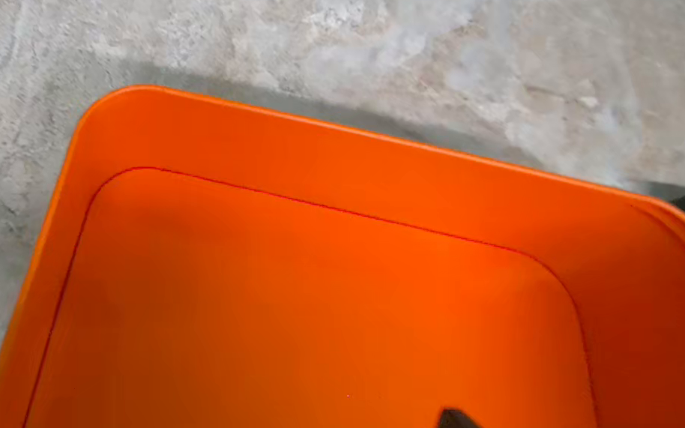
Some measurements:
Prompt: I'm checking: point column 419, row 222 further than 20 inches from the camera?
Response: no

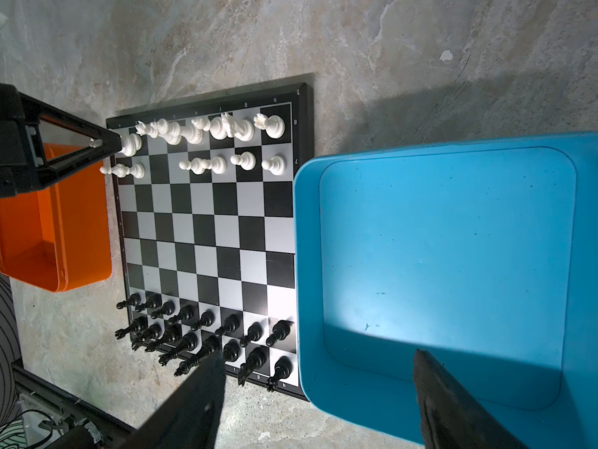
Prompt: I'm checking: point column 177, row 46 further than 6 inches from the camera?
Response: yes

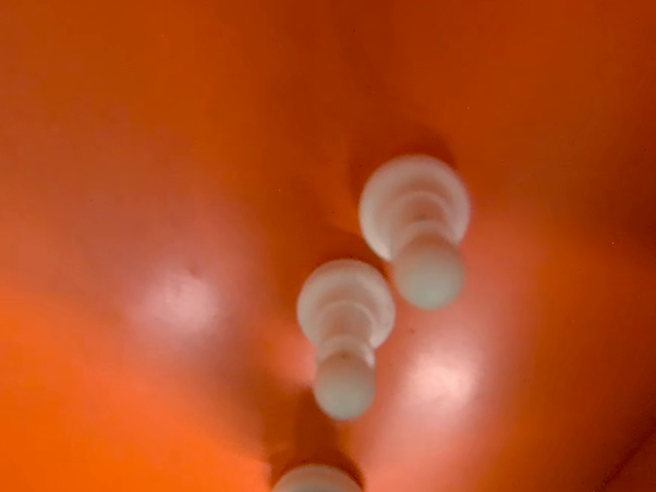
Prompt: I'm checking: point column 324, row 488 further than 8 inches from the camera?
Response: no

